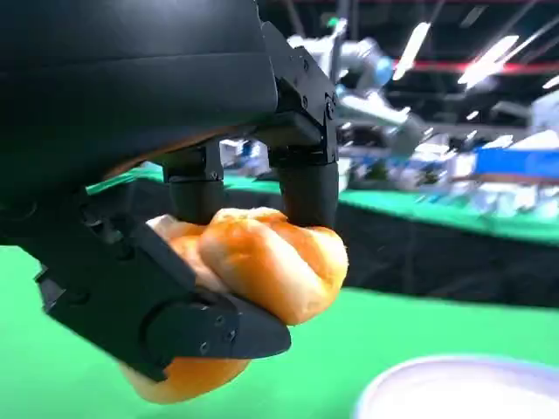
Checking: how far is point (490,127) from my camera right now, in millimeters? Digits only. 4899
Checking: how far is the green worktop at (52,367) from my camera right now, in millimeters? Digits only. 217
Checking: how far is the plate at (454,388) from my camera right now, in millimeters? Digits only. 211
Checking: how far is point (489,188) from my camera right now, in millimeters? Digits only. 833
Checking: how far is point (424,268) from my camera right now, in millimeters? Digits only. 758
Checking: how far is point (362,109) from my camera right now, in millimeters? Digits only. 1246
